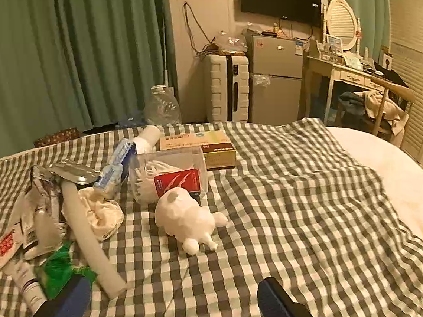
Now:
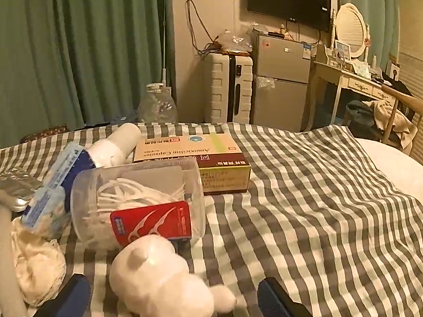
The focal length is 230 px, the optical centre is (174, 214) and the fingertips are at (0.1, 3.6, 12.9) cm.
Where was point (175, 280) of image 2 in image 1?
[193, 208]
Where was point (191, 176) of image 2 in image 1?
[198, 158]
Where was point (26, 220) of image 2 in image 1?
[98, 185]
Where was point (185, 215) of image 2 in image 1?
[196, 177]
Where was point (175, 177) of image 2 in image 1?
[188, 159]
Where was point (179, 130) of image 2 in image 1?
[187, 129]
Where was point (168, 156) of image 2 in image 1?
[182, 146]
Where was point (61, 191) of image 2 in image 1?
[121, 167]
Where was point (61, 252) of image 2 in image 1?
[119, 206]
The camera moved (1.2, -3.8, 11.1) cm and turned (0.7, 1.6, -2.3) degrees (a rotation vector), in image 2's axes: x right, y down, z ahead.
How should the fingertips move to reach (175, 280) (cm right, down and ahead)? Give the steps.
Match in image 1: (193, 208)
Lens distortion: small
Corrected for the turn = (193, 208) rotated by (-0.7, -1.6, 2.3) degrees = (187, 211)
Shift in y = 211 - 280 = -69 px
Pixels from centre = 211 - 214 = -3 px
Depth = (focal length * move down - pixels from centre * move ahead) / shift = (230 * (-3.8) - (-3) * 11.1) / (-69) = (-874 - (-33.3)) / (-69) = -840.7 / (-69) = 12.2 cm
Right of the camera = (x - centre x) * depth / focal length = (175 - 174) * 12.2 / 230 = 0.1 cm
Down from the camera = (y - centre y) * depth / focal length = (280 - 214) * 12.2 / 230 = 3.5 cm
Offset = (right, down, depth) - fingertips = (0.1, 3.5, 12.2) - (0.1, 3.6, 12.9) = (0.0, -0.1, -0.7) cm
Between the fingers? yes
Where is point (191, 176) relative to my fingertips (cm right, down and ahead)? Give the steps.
Match in image 1: (198, 158)
Lens distortion: too large to triangulate
Estimated depth: about 15.0 cm
Right of the camera = (x - centre x) * depth / focal length = (191 - 174) * 15.0 / 230 = 1.1 cm
Down from the camera = (y - centre y) * depth / focal length = (176 - 214) * 15.0 / 230 = -2.5 cm
Offset = (right, down, depth) - fingertips = (1.1, -2.5, 15.0) - (0.1, 3.6, 12.9) = (1.0, -6.1, 2.1) cm
Between the fingers? no
